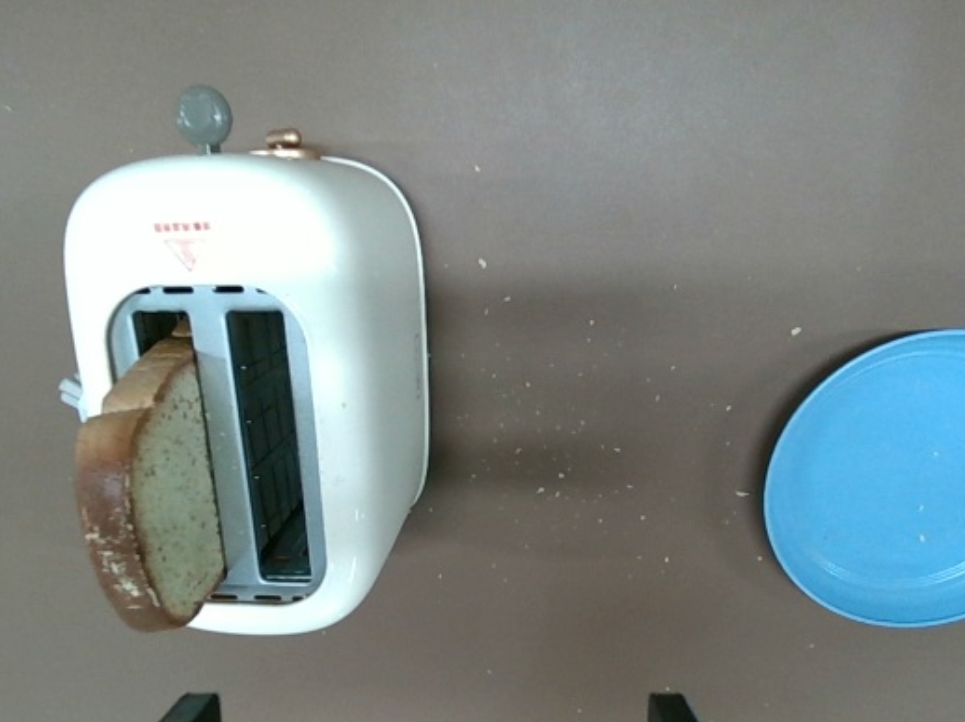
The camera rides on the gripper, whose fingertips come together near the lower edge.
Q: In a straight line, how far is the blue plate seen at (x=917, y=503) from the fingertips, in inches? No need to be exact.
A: 17
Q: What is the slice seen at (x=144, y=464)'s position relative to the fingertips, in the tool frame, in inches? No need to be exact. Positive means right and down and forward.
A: -4, -2, 4
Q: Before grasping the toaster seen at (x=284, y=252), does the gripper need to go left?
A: Yes
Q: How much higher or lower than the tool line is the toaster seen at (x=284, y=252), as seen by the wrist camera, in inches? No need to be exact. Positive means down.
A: -5
